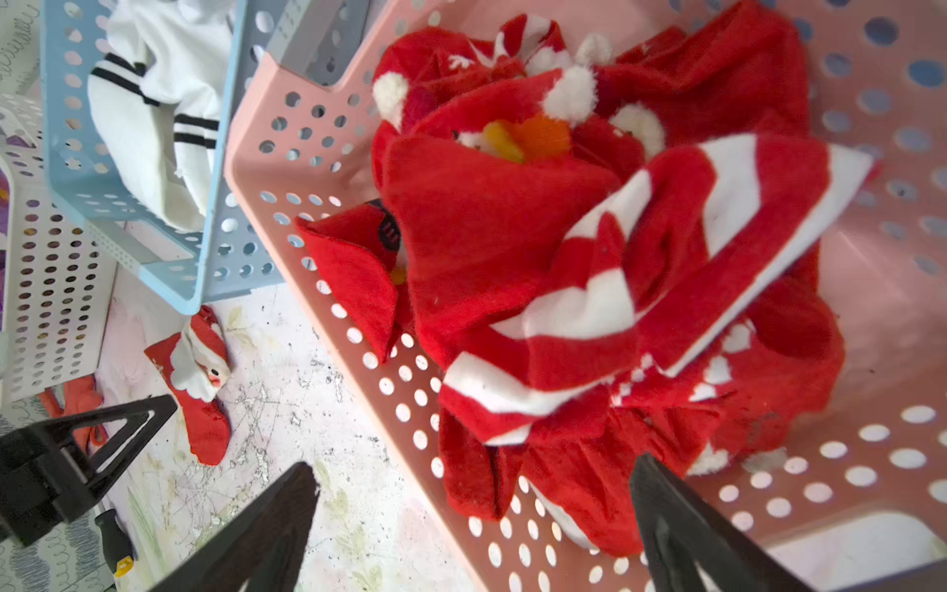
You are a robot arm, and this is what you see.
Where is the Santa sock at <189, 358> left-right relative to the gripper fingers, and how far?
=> 0.283 m to the left
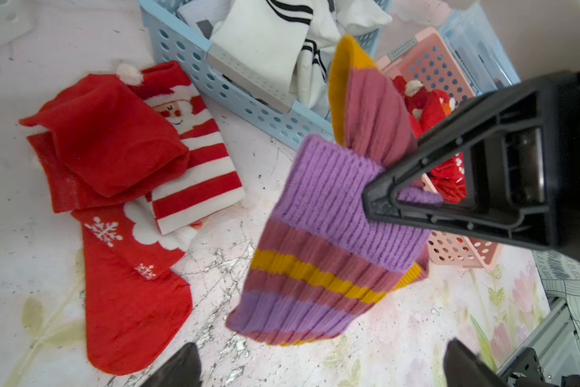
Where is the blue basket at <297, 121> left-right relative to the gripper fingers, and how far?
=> 0.026 m to the left
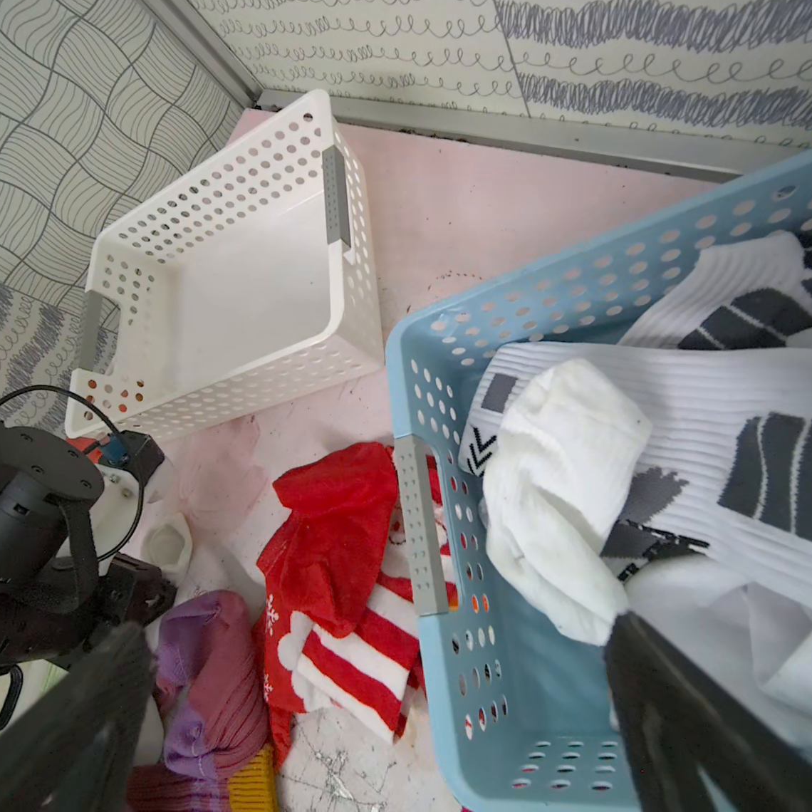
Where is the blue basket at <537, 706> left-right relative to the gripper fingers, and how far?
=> 0.084 m to the right
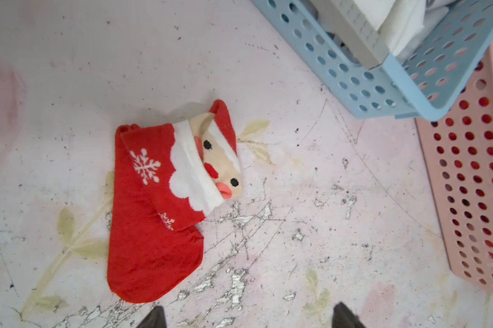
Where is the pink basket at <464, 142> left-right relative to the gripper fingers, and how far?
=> 0.214 m to the right
